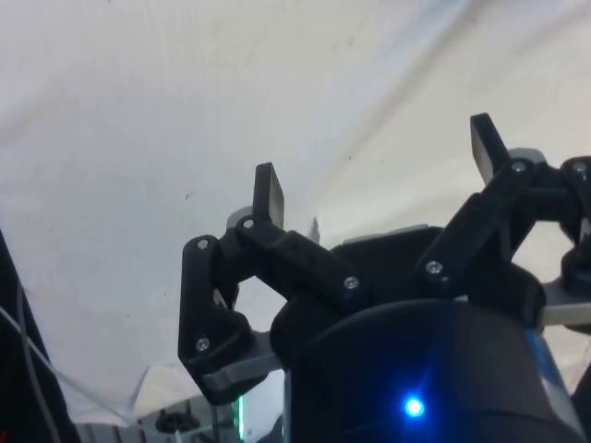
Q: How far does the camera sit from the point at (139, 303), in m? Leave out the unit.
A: 0.760
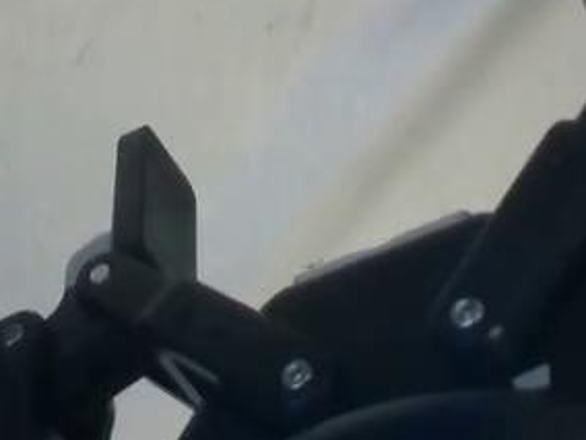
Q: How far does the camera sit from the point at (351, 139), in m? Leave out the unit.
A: 0.594
